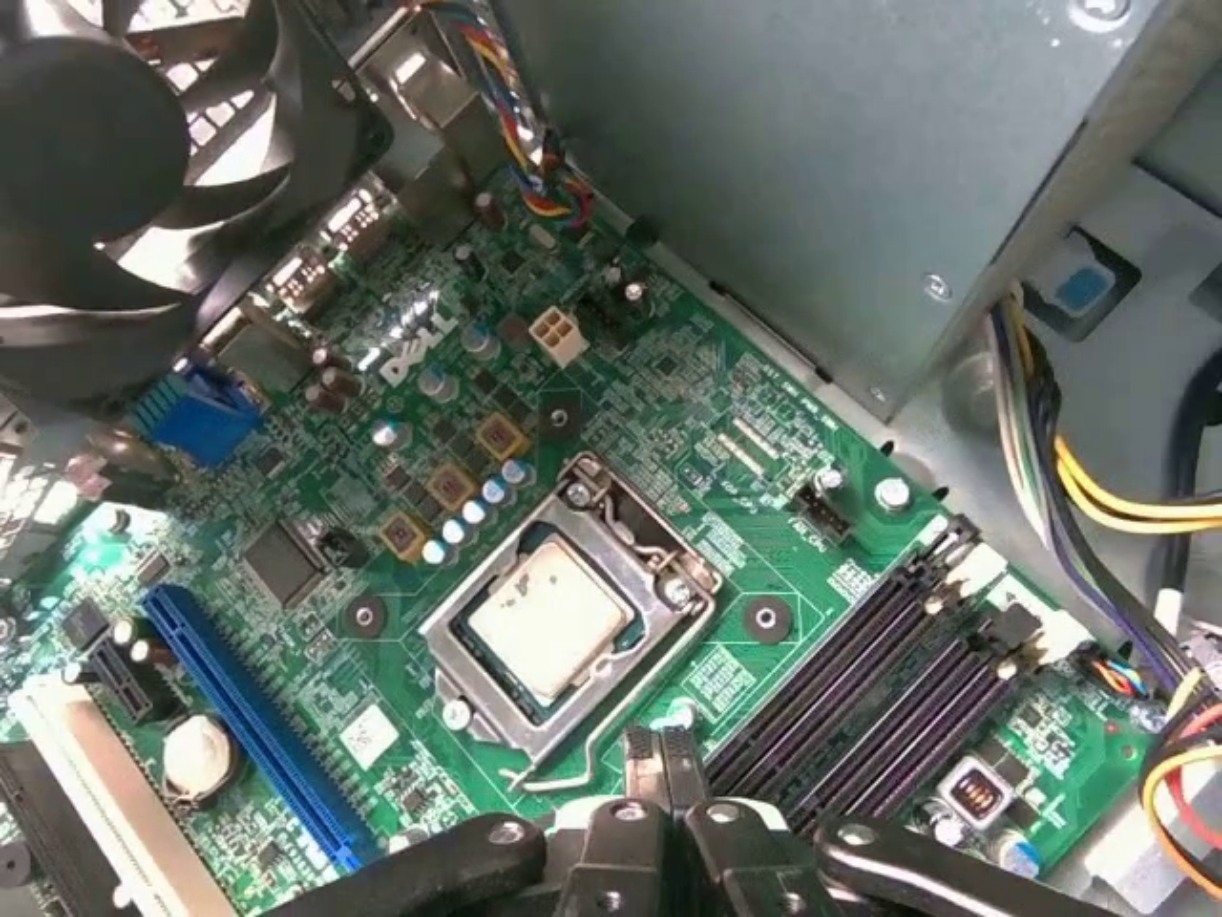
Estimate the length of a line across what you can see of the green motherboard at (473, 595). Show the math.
Actual size ≈ 13.8 cm
Endpoints: (246, 372), (616, 735)
Size in the image = √((616 - 246)² + (735 - 372)²) = 518 px
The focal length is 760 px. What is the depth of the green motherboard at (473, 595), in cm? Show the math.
Depth = focal length × actual size / size in the image = 760 × 13.8 / 518 = 20.2 cm
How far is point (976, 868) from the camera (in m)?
0.09
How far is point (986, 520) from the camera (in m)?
0.19
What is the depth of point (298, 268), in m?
0.22
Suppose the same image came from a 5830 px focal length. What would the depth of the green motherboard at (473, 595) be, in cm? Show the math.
Depth = focal length × actual size / size in the image = 5830 × 13.8 / 518 = 155.3 cm
